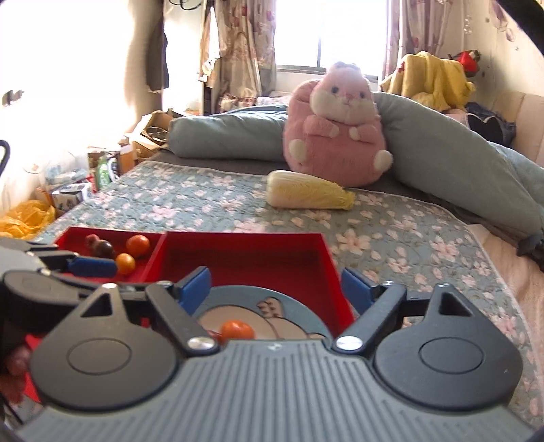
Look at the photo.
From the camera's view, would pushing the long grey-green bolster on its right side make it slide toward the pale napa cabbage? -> Yes.
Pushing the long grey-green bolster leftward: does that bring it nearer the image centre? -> Yes.
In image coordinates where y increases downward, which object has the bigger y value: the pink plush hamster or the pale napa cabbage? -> The pale napa cabbage.
